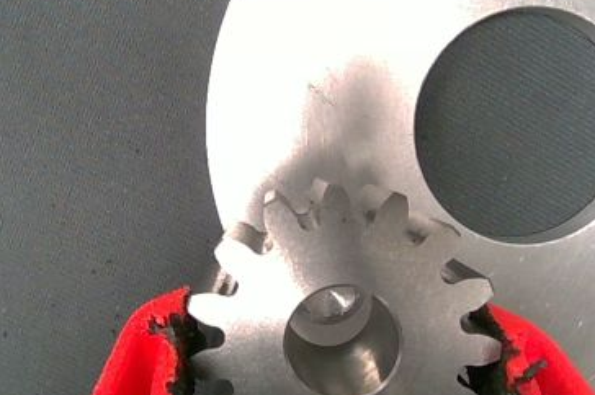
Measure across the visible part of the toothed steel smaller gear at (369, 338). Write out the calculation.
True size ≈ 3.3 cm
Edges: (214, 348), (466, 332)
Size in pixels = √((466 - 214)² + (348 - 332)²) = 253 px
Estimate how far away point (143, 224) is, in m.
0.142
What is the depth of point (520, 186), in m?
0.146
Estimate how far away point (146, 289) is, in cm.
14.4
